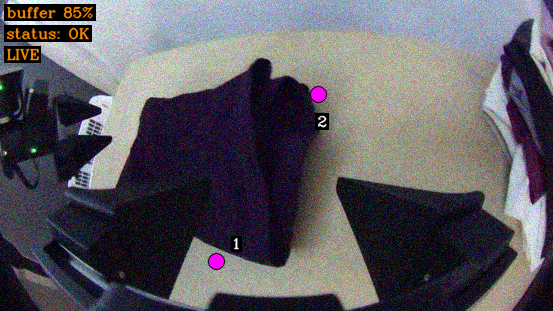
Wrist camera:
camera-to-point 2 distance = 24.7 cm
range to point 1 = 21.9 cm
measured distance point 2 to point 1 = 26.4 cm
